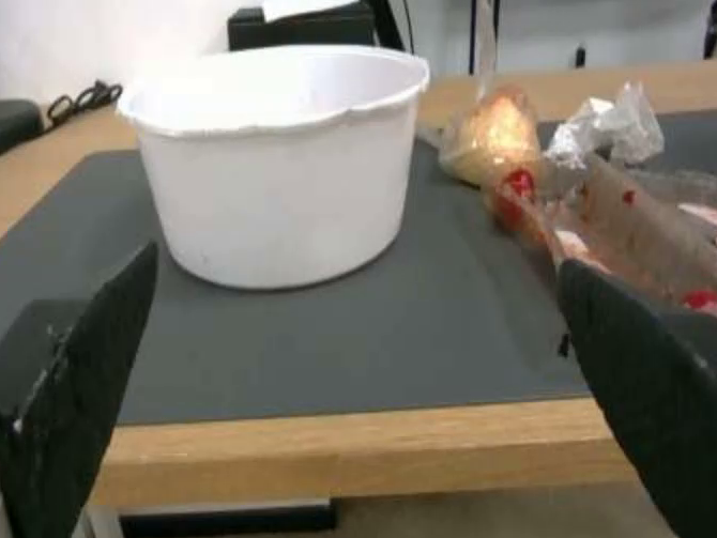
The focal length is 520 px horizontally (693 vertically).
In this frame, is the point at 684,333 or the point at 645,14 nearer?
the point at 684,333

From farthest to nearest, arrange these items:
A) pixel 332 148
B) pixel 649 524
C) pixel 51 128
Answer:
pixel 649 524, pixel 51 128, pixel 332 148

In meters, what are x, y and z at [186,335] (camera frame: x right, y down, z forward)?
(-0.110, 0.032, 0.325)

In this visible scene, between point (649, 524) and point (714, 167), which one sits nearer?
point (714, 167)

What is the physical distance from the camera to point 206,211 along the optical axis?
1.082ft

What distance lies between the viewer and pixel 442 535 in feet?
3.873

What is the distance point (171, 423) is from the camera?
0.881ft

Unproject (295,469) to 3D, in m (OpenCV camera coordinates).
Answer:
(-0.032, 0.075, 0.258)

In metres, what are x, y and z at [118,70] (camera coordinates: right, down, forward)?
(-0.407, -0.253, 0.848)

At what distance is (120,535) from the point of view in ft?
3.597

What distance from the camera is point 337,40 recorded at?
71.1cm

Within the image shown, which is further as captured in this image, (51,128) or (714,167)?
(51,128)

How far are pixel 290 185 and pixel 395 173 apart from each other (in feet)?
0.268

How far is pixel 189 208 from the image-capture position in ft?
1.082

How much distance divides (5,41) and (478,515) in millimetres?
1192

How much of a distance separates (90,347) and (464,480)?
0.705ft

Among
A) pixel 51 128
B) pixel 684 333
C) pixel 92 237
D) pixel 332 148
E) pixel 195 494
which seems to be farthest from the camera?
pixel 51 128

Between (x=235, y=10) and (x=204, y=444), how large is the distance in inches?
28.00

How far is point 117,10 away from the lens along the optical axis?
82.3 centimetres

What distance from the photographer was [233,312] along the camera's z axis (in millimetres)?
343

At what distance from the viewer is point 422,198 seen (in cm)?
47.7

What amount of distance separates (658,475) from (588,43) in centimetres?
334.3
